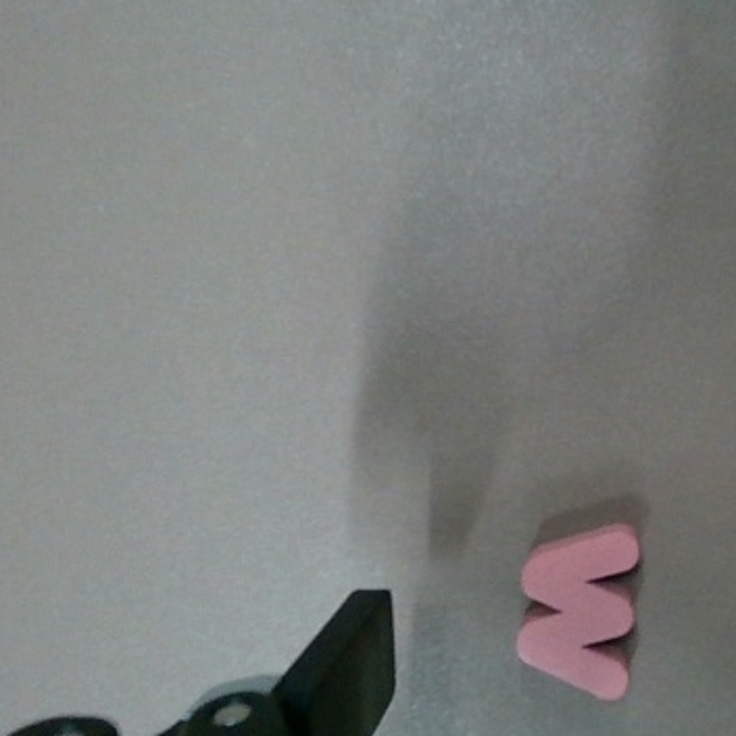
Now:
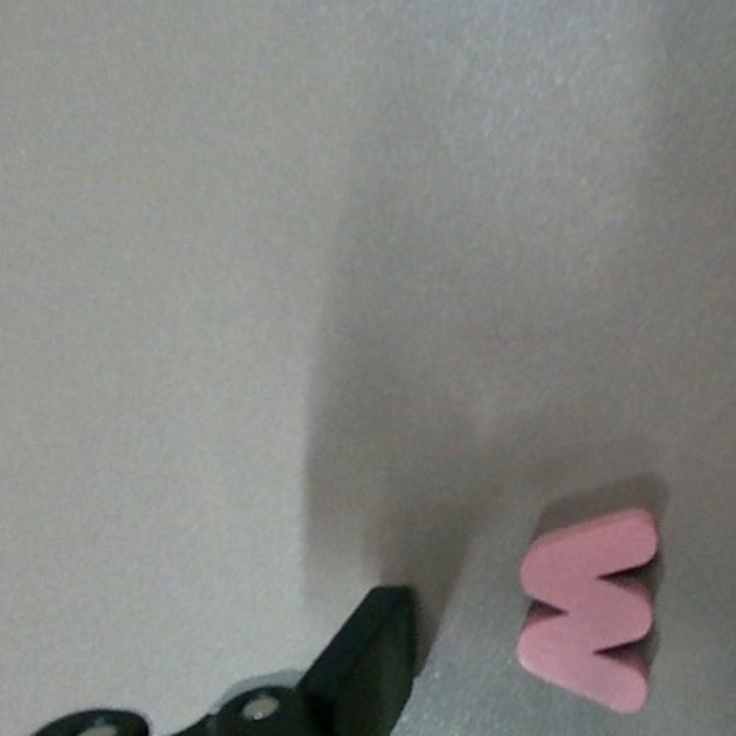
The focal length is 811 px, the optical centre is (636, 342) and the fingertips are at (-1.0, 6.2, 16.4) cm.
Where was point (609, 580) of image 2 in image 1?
[597, 584]
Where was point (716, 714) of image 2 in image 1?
[686, 702]
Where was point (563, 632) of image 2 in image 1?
[557, 629]
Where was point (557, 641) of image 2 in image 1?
[552, 636]
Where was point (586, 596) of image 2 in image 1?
[578, 598]
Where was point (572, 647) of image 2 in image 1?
[564, 642]
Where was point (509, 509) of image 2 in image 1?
[511, 523]
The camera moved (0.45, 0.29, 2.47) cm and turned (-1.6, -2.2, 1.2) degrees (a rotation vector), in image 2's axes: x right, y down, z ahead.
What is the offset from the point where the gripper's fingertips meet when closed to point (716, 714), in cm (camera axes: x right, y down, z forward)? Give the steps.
Same point in image 1: (686, 702)
Lens distortion: small
With the camera's turn undone = (686, 702) rotated by (1.6, 2.2, -1.2) degrees = (724, 675)
Disparity in y = 675 − 714 = -39 px
Pixels from centre = 675 − 342 = 333 px
Depth = (focal length × move down − pixels from centre × move ahead) / disparity = (811 × 0.29 − 333 × 2.47) / (-39) = (235.19 − 822.51) / (-39) = -587.32 / (-39) = 15.1 cm
Right of the camera = (x − centre x) × depth / focal length = (716 − 636) × 15.1 / 811 = 1.5 cm
Down from the camera = (y − centre y) × depth / focal length = (714 − 342) × 15.1 / 811 = 6.9 cm
From the fingertips = (right, down, depth) − fingertips = (1.5, 6.9, 15.1) − (-1.0, 6.2, 16.4) = (2.5, 0.7, -1.3) cm
Between the fingers? maybe
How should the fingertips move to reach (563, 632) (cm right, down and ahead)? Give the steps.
Same point in image 1: (557, 629)
Lens distortion: small
With the camera's turn undone = (557, 629) rotated by (1.6, 2.2, -1.2) degrees = (595, 604)
Disparity in x = 595 − 563 = 32 px
Pixels from centre = 595 − 636 = -41 px
Depth = (focal length × move right − pixels from centre × move ahead) / disparity = (811 × 0.45 − (-41) × 2.47) / 32 = (364.95 − (-101.27)) / 32 = 466.22 / 32 = 14.6 cm
Right of the camera = (x − centre x) × depth / focal length = (563 − 636) × 14.6 / 811 = -1.3 cm
Down from the camera = (y − centre y) × depth / focal length = (632 − 342) × 14.6 / 811 = 5.2 cm
From the fingertips = (right, down, depth) − fingertips = (-1.3, 5.2, 14.6) − (-1.0, 6.2, 16.4) = (-0.3, -1.0, -1.8) cm
Between the fingers? maybe
